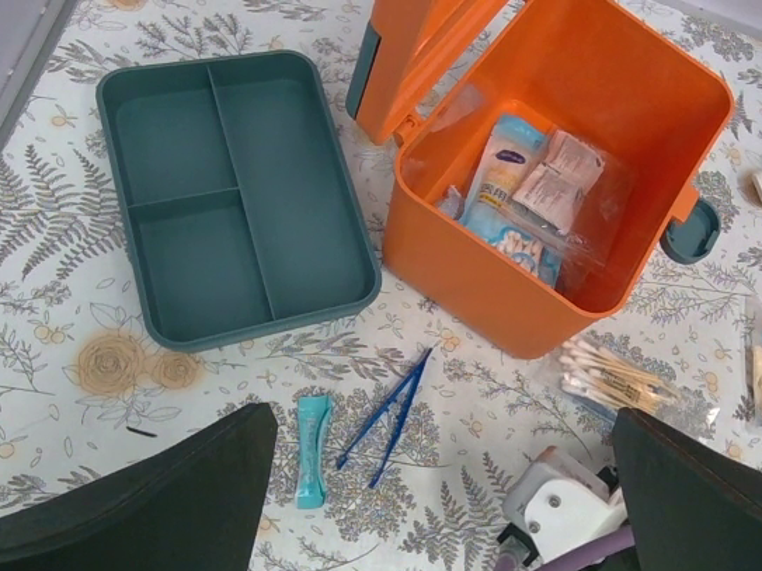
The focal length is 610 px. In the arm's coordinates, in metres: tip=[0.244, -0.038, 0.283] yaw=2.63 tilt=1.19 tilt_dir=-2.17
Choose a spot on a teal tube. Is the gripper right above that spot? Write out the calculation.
Teal tube: pixel (313, 449)
Spot straight below the gripper: (364, 490)
Gap right in the image ~ -0.035 m
Gap up in the image ~ 0.026 m
Image right, in the arm's axes = (cos(yaw), sin(yaw)) = (cos(2.63), sin(2.63)) = (-0.872, 0.490)
Image up, in the arm's axes = (-sin(yaw), cos(yaw)) = (-0.490, -0.872)
Move = gap right * image right + gap up * image up = -0.035 * (-0.872, 0.490) + 0.026 * (-0.490, -0.872) = (0.018, -0.040) m
Goal = tip + move = (0.244, -0.038) + (0.018, -0.040) = (0.262, -0.078) m
Length of the move = sqrt(0.018**2 + (-0.040)**2) = 0.044 m
Lined up (within 0.02 m)? 0.044 >= 0.02, so no
